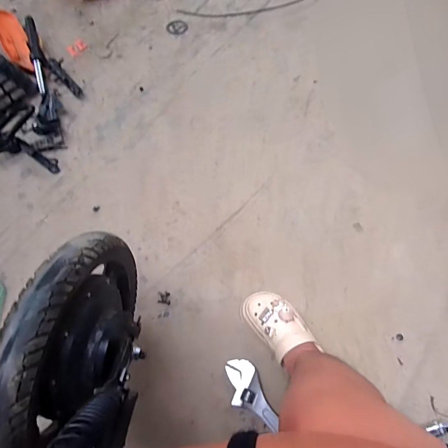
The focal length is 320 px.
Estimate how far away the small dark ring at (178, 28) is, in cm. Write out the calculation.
Opposite edges: (165, 27), (188, 27)
True size ≈ 9.1 cm
Size in pixels = 188 − 165 = 23 px
Distance from the camera = focal length × true size ÷ size in pixels = 320 × 9.1 ÷ 23 = 126.6 cm
